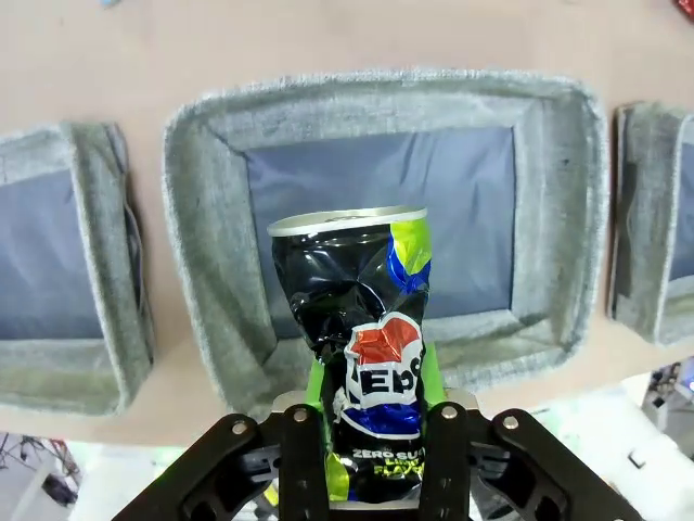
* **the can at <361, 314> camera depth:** 12.3 centimetres
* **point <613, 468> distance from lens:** 45.6 centimetres
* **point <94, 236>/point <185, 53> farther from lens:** point <185, 53>
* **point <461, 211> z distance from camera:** 30.6 centimetres
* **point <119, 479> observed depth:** 45.3 centimetres
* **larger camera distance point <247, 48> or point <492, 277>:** point <492, 277>
